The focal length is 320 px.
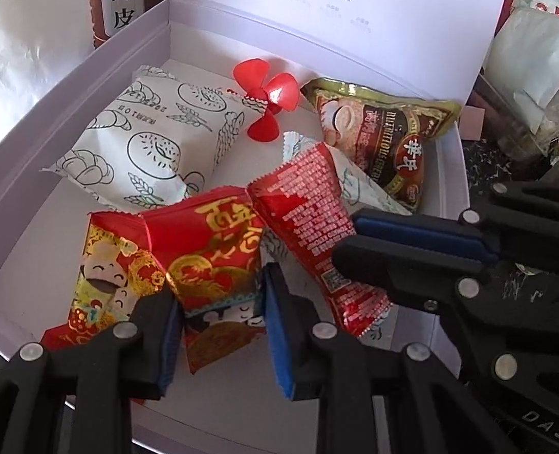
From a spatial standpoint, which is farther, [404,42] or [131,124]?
[404,42]

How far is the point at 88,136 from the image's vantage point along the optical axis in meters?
0.121

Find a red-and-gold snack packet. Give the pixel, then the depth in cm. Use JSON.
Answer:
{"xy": [214, 263], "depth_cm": 9.7}

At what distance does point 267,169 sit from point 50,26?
0.148 metres

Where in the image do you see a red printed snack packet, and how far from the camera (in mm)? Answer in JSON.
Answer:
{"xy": [312, 217], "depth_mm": 109}

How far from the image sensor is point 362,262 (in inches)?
4.07

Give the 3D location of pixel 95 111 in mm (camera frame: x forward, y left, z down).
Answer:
(148, 104, -65)

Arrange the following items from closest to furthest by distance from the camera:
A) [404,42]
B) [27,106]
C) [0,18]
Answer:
[0,18] → [27,106] → [404,42]

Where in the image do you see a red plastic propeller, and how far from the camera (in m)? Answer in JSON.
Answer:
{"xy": [269, 97], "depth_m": 0.182}

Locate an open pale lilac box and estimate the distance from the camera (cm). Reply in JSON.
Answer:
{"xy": [50, 110], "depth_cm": 11.4}

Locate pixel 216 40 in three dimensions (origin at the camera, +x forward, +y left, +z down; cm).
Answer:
(18.9, 4.1, -13.0)

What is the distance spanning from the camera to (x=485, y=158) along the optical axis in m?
0.287

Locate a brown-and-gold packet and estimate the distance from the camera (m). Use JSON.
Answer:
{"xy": [383, 134], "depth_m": 0.173}

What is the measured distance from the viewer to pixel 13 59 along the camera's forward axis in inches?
3.53

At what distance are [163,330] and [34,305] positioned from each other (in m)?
0.098

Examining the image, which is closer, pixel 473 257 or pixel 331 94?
pixel 473 257

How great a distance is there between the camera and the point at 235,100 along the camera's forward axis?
16.7 cm

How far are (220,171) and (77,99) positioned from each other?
0.306ft

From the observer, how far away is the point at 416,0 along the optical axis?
0.493 feet

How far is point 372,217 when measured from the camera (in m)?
0.110

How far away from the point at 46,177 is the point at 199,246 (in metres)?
0.109

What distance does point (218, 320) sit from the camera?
0.100m
